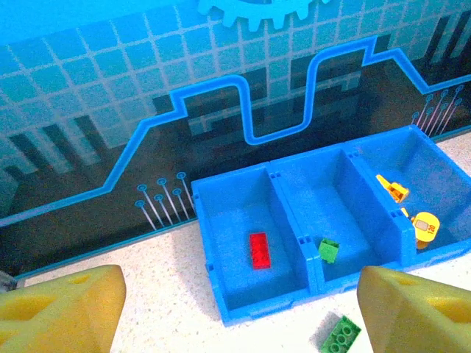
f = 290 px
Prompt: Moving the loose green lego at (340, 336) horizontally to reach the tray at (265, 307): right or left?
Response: left

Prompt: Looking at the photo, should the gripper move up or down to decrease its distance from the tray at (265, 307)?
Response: down

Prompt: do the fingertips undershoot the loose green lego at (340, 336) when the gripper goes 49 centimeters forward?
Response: nope

